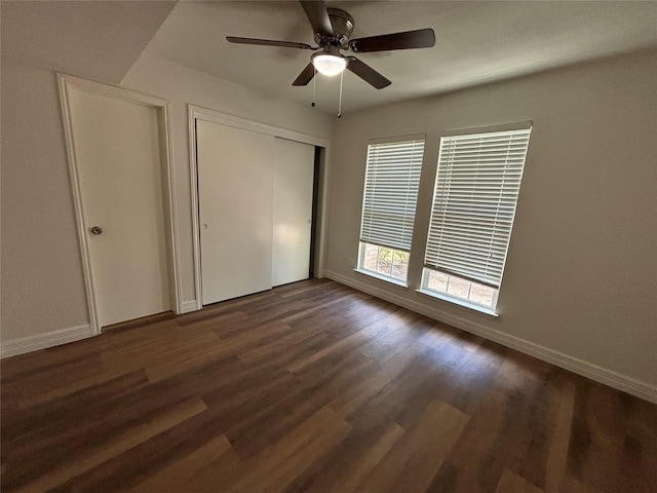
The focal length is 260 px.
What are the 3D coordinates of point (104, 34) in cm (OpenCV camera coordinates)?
(-127, -120, 147)

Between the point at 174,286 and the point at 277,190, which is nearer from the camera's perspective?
the point at 174,286

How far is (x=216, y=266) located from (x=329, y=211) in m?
1.87

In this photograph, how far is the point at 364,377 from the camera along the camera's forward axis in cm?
202

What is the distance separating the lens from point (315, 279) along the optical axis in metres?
4.20

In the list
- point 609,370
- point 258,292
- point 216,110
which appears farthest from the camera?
point 258,292

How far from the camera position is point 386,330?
2744 millimetres

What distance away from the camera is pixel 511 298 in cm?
251

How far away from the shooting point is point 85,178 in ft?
7.21

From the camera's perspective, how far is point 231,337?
8.02 feet

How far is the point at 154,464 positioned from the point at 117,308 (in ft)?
5.83

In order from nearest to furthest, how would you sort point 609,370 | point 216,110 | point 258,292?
point 609,370 < point 216,110 < point 258,292

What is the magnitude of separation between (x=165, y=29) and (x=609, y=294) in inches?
153

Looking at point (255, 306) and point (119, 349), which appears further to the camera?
point (255, 306)

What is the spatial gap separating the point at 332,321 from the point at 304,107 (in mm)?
2745

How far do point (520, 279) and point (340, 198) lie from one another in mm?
2434

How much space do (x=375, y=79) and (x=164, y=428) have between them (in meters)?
2.66

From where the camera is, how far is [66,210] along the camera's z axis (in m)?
2.08

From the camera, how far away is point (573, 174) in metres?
2.12

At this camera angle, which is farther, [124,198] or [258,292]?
[258,292]

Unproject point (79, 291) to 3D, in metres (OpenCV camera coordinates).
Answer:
(-2.13, 0.38, 2.23)

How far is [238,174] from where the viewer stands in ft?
9.92

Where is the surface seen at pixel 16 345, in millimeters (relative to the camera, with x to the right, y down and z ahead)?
(-2414, 768, 2018)
